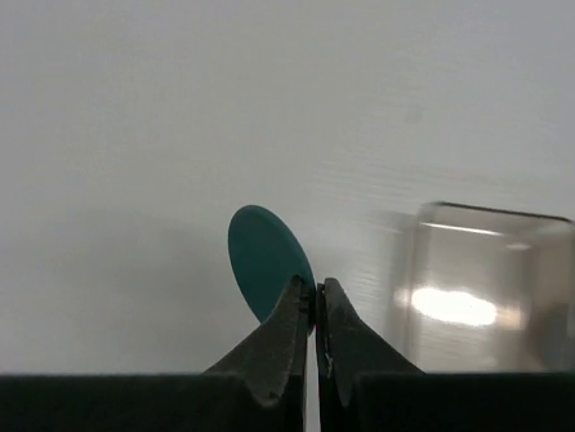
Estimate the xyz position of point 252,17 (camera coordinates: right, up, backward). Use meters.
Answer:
(-0.022, 0.126, -0.321)

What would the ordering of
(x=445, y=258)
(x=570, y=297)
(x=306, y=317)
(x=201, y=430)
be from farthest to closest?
(x=445, y=258) > (x=570, y=297) > (x=306, y=317) > (x=201, y=430)

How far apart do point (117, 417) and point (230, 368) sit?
5.2cm

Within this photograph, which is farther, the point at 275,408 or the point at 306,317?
the point at 306,317

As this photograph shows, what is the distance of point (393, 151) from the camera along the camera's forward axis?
0.997 feet

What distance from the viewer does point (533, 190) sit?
29.6cm

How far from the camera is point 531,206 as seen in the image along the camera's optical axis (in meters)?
0.294

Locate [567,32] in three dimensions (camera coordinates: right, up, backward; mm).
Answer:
(178, 117, -308)

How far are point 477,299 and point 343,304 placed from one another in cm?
19.8

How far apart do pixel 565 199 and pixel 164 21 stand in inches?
10.69

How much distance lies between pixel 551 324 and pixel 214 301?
189mm

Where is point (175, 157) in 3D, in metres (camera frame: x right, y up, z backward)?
(-0.067, 0.035, -0.310)

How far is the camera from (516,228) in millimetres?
279

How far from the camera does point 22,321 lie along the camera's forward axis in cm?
30.2

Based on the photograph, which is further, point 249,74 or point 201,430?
point 249,74

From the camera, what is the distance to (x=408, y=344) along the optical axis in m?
0.287

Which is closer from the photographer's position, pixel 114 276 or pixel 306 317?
pixel 306 317

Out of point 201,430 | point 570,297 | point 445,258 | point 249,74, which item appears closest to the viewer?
point 201,430

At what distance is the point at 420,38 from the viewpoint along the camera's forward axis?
31.3 centimetres

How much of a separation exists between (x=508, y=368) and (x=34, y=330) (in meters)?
0.274

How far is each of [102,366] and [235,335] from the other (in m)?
0.078

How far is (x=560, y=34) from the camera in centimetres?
30.8

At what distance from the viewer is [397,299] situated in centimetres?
29.1
